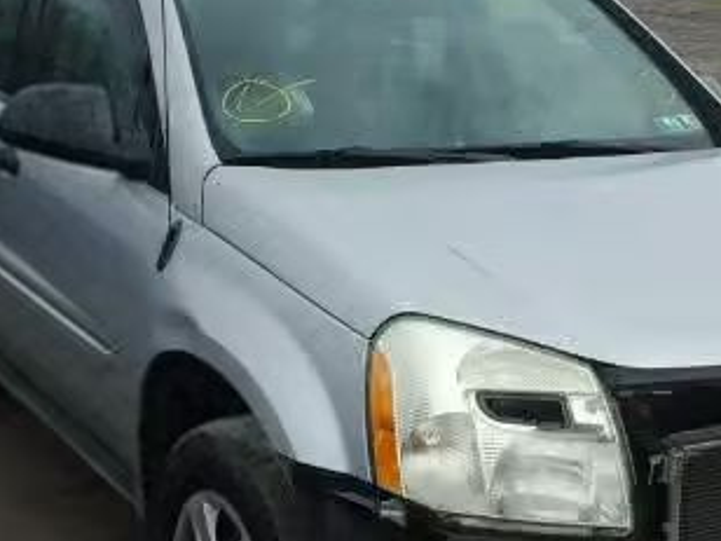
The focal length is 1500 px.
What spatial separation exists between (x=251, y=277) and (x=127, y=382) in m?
0.61

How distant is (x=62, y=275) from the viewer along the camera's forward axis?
3.94 m

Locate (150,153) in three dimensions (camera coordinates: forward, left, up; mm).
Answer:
(3559, 491, 274)

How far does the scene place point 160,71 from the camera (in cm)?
366

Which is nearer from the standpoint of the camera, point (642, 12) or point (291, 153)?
point (291, 153)

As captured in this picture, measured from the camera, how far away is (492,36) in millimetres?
4142

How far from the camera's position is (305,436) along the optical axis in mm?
2786

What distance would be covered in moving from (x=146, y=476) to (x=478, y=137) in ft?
3.87

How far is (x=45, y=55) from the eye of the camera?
14.3 ft

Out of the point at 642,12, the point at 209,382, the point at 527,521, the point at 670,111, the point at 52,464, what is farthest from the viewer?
the point at 642,12

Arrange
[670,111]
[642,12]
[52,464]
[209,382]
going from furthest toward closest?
[642,12], [52,464], [670,111], [209,382]

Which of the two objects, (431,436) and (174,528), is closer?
(431,436)

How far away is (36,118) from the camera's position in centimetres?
370

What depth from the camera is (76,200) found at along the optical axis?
12.7ft

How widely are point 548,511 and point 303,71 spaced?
155 centimetres

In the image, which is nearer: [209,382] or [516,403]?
[516,403]

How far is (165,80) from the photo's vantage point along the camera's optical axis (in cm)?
364

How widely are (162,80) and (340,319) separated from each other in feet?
3.54

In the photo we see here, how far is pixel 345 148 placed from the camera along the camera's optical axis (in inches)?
141

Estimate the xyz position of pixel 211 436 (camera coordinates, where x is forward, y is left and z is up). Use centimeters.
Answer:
(304, 30, -34)

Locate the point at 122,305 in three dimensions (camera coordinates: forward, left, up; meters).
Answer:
(3.56, 0.56, -0.08)

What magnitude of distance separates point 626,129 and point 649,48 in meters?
0.53

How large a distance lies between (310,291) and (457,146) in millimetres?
946
